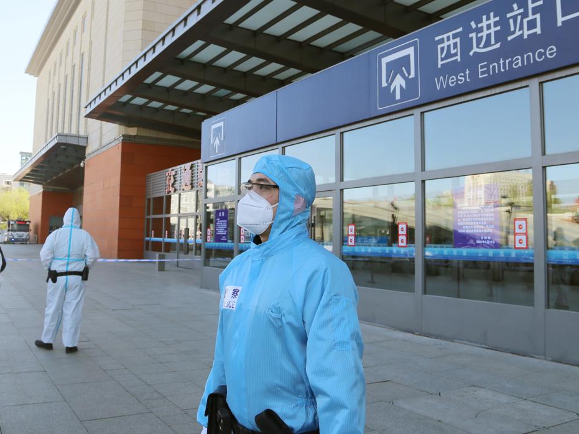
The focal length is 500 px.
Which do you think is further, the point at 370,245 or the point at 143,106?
the point at 143,106

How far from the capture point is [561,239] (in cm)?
617

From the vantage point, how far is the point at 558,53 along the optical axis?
6058 millimetres

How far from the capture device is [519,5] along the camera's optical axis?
6382 millimetres

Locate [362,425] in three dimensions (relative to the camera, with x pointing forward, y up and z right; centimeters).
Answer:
(152, -63, 22)

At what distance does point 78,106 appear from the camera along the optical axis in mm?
32737

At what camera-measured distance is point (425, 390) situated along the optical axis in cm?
484

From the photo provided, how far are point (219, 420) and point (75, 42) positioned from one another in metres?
38.2

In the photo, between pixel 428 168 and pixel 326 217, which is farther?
pixel 326 217

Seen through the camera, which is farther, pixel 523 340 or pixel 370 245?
pixel 370 245

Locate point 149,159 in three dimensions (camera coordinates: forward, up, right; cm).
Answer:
(2474, 291, -708)

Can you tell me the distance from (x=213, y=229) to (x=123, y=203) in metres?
12.4

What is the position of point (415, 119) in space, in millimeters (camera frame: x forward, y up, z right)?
(7822, 1499, 1933)

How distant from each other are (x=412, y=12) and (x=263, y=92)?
6912 mm

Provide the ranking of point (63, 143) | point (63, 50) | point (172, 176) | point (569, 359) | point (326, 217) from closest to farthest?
point (569, 359) → point (326, 217) → point (172, 176) → point (63, 143) → point (63, 50)

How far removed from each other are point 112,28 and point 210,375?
1090 inches

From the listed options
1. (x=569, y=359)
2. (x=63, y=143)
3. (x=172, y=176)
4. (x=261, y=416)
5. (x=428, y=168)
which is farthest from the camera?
(x=63, y=143)

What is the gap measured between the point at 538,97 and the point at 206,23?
9.34m

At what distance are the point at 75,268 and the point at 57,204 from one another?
47452 millimetres

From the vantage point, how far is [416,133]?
25.6ft

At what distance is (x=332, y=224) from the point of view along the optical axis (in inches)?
370

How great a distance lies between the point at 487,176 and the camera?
6978mm

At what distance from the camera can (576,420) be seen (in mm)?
4100
